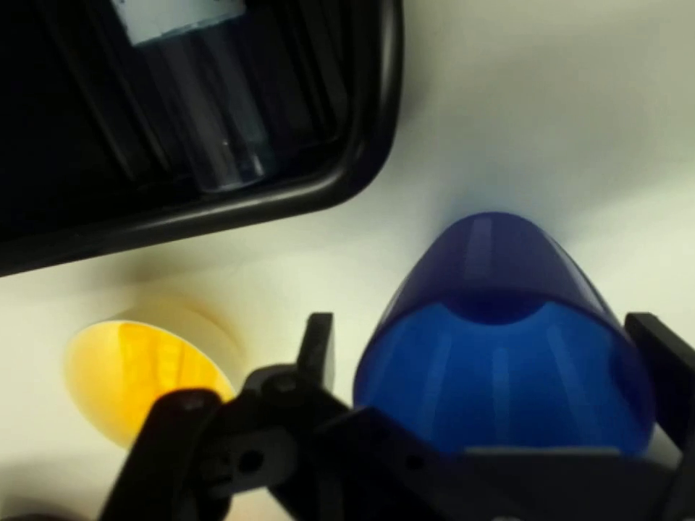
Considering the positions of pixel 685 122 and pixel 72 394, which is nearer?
pixel 685 122

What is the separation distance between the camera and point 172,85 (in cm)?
16.9

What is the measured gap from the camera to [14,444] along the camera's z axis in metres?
0.34

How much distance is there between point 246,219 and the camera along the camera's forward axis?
0.19 meters

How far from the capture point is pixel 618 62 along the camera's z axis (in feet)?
0.54

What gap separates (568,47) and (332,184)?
8.7cm

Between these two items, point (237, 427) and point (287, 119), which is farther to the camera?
point (287, 119)

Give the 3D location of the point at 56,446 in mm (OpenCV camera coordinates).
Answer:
(-178, 114, 335)

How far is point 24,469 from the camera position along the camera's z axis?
355 mm

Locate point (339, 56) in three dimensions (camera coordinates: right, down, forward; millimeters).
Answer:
(-3, -69, 180)

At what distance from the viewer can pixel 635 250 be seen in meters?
0.20

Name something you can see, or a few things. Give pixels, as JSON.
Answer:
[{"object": "blue cup", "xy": [499, 391]}]

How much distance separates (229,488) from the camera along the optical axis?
116 mm

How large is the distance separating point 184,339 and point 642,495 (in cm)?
17.9

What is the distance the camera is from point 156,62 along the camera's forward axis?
165 mm

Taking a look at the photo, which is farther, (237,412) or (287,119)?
(287,119)

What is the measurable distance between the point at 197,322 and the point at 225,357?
0.075 feet

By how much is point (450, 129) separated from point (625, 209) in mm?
71
